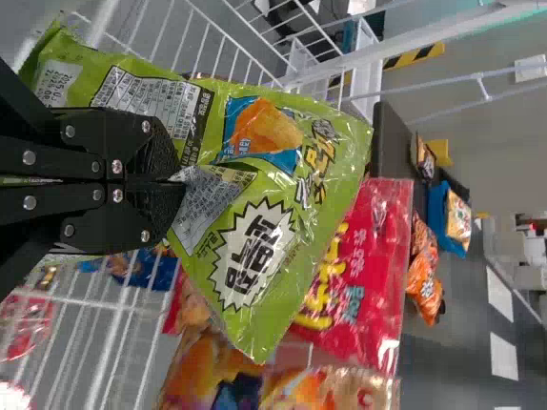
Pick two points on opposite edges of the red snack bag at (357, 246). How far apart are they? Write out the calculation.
Real span: about 16.4 cm
Opposite edges: (341, 358), (367, 180)
Apparent span = sqrt((367 - 341)^2 + (358 - 180)^2) = 180 px
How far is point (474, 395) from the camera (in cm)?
420.8
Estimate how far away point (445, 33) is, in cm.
43.3
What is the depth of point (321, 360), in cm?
32.1
